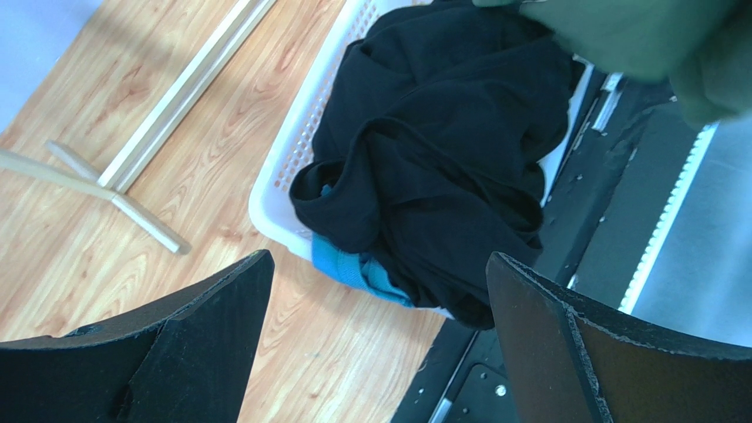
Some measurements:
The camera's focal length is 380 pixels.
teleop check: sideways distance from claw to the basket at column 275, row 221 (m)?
Around 0.107 m to the left.

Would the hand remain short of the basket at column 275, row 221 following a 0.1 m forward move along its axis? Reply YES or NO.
YES

